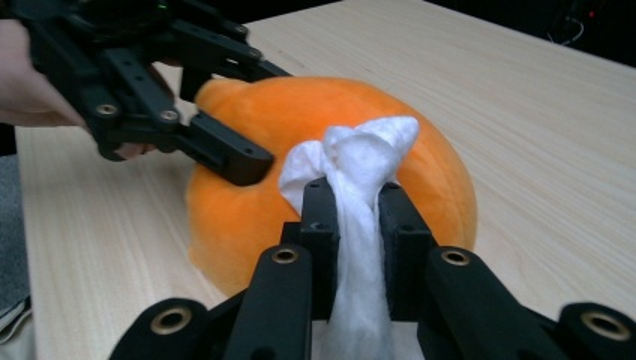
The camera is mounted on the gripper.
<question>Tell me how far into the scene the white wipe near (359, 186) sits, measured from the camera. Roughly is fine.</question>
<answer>about 9 centimetres</answer>
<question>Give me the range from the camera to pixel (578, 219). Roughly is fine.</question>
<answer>about 22 centimetres</answer>
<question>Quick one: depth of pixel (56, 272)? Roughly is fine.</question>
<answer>about 20 centimetres</answer>
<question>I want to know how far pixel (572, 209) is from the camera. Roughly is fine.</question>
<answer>about 23 centimetres</answer>
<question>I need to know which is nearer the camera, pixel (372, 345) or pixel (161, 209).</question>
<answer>pixel (372, 345)</answer>
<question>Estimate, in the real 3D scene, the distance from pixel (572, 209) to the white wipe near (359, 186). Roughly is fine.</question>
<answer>about 22 centimetres</answer>
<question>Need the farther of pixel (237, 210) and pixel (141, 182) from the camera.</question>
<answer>pixel (141, 182)</answer>
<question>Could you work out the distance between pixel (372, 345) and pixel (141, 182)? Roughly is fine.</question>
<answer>about 23 centimetres</answer>
